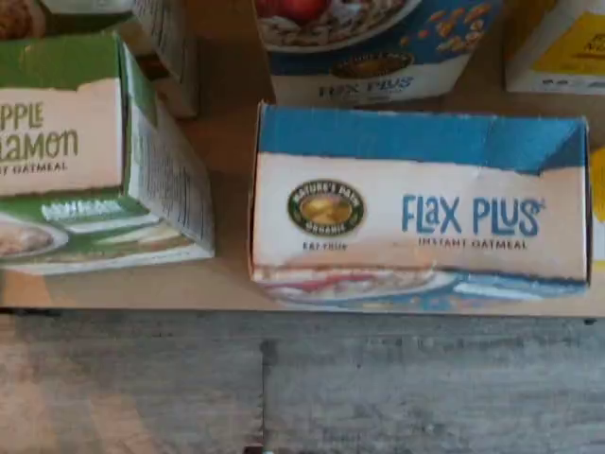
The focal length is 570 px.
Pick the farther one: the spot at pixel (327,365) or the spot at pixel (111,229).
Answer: The spot at pixel (327,365).
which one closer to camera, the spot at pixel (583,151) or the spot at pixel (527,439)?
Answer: The spot at pixel (583,151).
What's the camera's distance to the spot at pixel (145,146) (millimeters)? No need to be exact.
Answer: Roughly 235 millimeters.
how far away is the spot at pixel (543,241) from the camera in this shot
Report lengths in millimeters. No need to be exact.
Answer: Roughly 211 millimeters.
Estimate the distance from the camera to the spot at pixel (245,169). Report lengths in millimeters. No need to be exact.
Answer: Roughly 419 millimeters.
